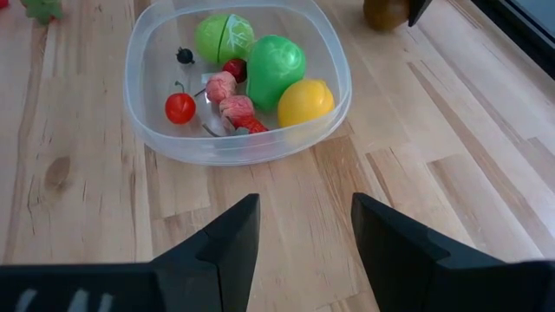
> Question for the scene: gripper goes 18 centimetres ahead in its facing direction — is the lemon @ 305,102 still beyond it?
Nope.
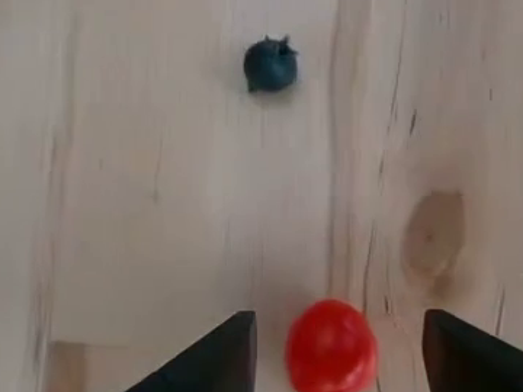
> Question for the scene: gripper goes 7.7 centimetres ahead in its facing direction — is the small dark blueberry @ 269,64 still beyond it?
Nope.
